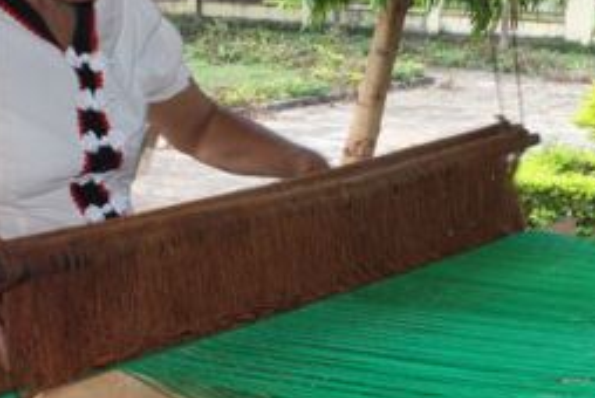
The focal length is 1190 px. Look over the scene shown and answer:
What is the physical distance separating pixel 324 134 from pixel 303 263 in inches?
391

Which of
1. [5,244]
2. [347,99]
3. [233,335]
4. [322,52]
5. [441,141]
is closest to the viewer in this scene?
[5,244]

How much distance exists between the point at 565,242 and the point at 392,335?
513 millimetres

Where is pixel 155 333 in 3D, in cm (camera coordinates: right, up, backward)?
(-12, -12, -106)

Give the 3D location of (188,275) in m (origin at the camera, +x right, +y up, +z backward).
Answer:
(-0.10, -0.07, -1.09)

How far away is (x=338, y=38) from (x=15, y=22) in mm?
17005

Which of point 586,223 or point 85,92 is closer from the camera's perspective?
point 85,92

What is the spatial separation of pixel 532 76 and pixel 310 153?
14405 mm

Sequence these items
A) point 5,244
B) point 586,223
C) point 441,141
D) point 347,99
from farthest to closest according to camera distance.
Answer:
point 347,99 → point 586,223 → point 441,141 → point 5,244

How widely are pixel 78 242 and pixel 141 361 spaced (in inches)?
4.9

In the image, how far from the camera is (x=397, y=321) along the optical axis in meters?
1.20

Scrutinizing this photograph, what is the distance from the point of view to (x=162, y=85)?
5.02 ft

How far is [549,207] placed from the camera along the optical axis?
697 cm

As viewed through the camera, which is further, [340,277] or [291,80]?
[291,80]

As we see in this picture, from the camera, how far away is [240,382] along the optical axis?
3.48ft

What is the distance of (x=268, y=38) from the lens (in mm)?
17524

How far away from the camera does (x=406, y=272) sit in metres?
1.39

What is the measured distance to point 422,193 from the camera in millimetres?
1427

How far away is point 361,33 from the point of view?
1895 cm

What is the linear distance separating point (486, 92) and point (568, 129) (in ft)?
9.79

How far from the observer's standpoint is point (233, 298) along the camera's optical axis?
115 centimetres

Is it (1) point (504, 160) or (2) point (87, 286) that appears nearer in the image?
(2) point (87, 286)

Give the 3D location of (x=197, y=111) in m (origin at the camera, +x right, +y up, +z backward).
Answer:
(-0.14, 0.12, -1.63)
